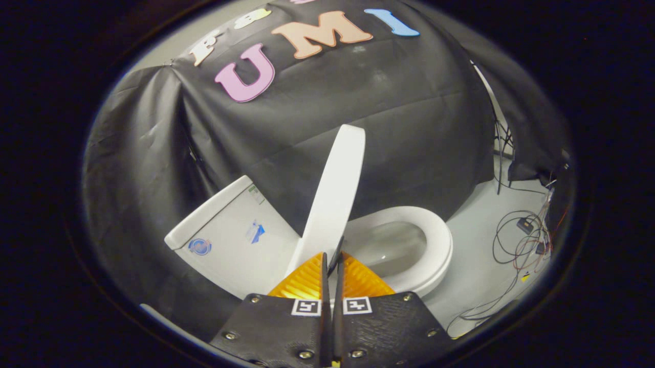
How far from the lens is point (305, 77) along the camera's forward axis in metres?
0.53

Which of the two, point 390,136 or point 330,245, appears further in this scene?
point 390,136

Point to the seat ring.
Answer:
(435,246)

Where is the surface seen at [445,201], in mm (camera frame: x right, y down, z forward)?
(555, 61, 681)

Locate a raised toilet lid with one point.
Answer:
(335, 194)

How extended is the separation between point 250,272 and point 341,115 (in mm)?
658

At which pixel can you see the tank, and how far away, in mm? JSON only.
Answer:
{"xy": [230, 239], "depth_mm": 313}

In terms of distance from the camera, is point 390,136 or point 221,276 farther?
point 390,136

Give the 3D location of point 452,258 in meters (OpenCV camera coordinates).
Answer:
(0.527, 0.342, 0.533)

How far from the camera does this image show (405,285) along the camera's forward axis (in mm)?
244

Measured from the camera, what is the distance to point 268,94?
1.925 ft

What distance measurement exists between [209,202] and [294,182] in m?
0.48

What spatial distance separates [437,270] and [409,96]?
64.6 centimetres

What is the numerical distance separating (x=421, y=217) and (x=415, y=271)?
163 mm

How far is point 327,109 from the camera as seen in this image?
0.59 m

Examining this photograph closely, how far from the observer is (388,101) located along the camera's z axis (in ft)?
1.72

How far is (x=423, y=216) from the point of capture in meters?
0.37

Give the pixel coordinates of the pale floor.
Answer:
(476, 276)

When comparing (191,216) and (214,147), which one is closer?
(191,216)

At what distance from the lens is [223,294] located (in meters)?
0.45

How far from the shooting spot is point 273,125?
25.72 inches
